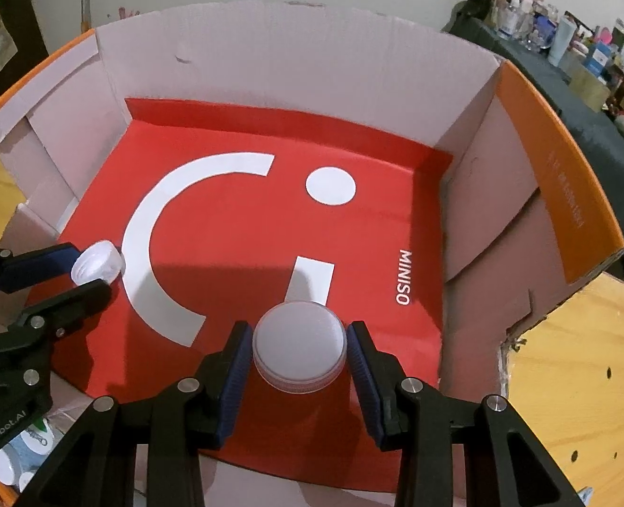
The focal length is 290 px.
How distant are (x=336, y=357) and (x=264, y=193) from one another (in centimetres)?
10.3

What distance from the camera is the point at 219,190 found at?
16.8 cm

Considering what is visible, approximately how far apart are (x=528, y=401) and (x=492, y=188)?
130mm

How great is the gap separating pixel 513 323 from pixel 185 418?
0.118m

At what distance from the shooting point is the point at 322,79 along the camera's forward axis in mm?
152

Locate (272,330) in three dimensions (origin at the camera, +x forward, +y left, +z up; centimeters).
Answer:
(11.4, 1.6, -3.1)

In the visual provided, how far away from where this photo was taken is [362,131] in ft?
0.574

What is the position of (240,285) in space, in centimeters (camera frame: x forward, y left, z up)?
(14.4, 3.6, -1.6)

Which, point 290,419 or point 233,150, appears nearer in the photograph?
point 290,419

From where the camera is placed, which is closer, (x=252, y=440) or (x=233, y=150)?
(x=252, y=440)

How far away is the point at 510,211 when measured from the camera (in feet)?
0.367

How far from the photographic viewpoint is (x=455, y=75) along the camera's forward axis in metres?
0.123

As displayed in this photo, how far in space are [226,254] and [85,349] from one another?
0.329 ft

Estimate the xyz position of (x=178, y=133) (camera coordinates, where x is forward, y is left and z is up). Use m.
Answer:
(0.189, 0.097, 0.090)

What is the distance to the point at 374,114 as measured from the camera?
16.3 centimetres

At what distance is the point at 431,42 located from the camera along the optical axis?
0.369 ft

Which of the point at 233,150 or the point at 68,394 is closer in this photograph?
the point at 68,394

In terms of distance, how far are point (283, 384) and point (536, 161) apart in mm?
137

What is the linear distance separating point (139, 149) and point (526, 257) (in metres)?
0.242

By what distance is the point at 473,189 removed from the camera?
0.152 meters

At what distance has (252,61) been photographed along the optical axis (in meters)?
0.151
